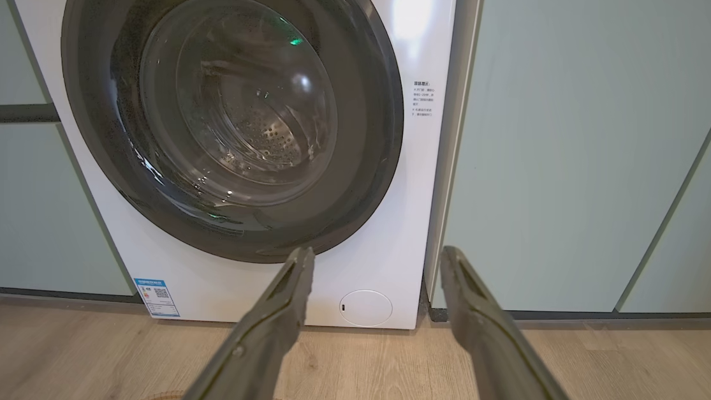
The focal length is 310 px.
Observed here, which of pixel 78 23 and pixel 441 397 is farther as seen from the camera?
pixel 441 397

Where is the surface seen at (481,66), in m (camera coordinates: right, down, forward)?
(0.183, -0.194, 0.448)

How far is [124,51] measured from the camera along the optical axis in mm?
445

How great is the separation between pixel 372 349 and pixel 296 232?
1.083ft

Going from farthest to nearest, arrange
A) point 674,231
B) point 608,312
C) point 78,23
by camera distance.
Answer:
point 608,312
point 674,231
point 78,23

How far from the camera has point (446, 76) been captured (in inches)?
17.54

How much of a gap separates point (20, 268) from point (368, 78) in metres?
0.878

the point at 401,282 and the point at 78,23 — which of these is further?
the point at 401,282

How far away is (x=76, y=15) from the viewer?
40.8 cm

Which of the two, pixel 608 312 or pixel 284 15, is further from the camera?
pixel 608 312

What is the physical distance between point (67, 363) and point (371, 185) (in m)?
0.755

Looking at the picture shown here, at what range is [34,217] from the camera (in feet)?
2.048

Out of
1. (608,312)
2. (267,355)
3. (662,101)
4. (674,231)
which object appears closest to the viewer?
(267,355)

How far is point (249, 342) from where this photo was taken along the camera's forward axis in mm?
74

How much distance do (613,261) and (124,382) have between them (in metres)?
1.012

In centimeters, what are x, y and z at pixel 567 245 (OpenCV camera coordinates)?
(41.2, 9.0, 58.7)

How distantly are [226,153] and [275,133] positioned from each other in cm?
9.5

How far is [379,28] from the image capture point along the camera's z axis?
39.6 cm

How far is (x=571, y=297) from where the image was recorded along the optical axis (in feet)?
2.129

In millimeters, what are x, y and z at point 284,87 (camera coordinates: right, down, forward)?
(-106, -169, 480)

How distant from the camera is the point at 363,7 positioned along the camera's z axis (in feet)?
1.271

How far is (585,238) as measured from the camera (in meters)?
0.580

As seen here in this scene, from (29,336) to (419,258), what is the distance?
914 mm
